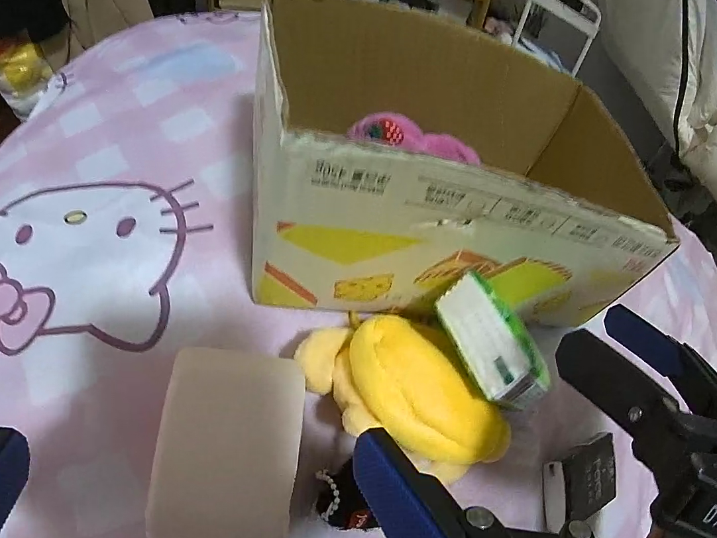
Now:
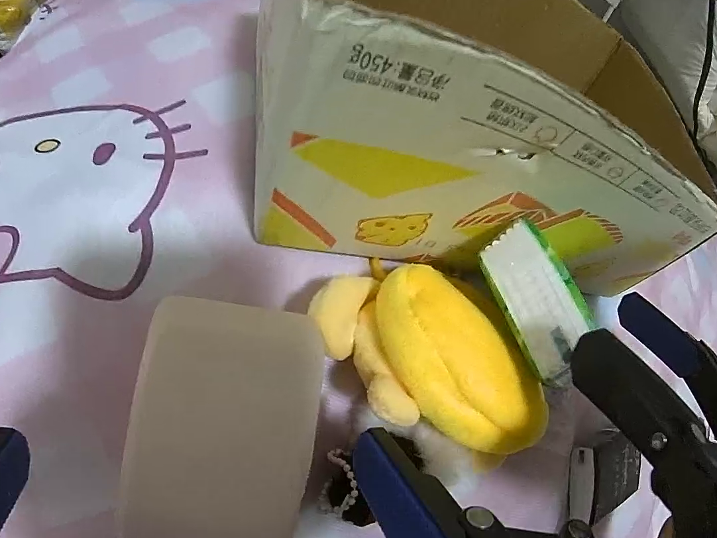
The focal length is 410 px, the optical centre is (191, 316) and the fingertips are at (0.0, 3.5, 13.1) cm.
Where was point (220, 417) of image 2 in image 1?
[228, 437]
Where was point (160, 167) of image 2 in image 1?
[173, 240]
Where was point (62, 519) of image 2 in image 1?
[99, 529]
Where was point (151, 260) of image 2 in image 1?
[168, 319]
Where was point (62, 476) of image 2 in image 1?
[99, 493]
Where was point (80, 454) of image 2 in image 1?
[112, 475]
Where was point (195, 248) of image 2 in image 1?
[204, 308]
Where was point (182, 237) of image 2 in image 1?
[194, 300]
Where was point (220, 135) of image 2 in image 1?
[223, 210]
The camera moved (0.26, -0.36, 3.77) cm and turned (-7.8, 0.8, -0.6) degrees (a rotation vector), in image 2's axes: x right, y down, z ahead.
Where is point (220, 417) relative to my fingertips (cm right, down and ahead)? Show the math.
Match in image 1: (228, 437)
Lens distortion: small
Corrected for the turn = (228, 437) rotated by (7.8, -0.8, 0.6) degrees = (220, 379)
Shift in y = 379 − 417 = -38 px
Pixels from centre = 379 − 316 = 63 px
Depth = (focal length × move down − pixels from centre × move ahead) ÷ shift = (410 × (-0.36) − 63 × 3.77) ÷ (-38) = (-147.6 − 237.51) ÷ (-38) = -385.11 ÷ (-38) = 10.1 cm
Right of the camera = (x − centre x) × depth ÷ focal length = (220 − 191) × 10.1 ÷ 410 = 0.7 cm
Down from the camera = (y − centre y) × depth ÷ focal length = (417 − 316) × 10.1 ÷ 410 = 2.5 cm
Offset = (right, down, depth) − fingertips = (0.7, 2.5, 10.1) − (0.0, 3.5, 13.1) = (0.7, -1.0, -3.0) cm
Between the fingers? maybe
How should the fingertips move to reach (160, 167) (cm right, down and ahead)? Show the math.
Match in image 1: (173, 240)
Lens distortion: too large to triangulate
Depth ≈ 18.6 cm
Right of the camera ≈ -1.5 cm
Down from the camera ≈ -7.1 cm
Offset = (right, down, depth) − fingertips = (-1.5, -7.1, 18.6) − (0.0, 3.5, 13.1) = (-1.5, -10.6, 5.5) cm
Between the fingers? no
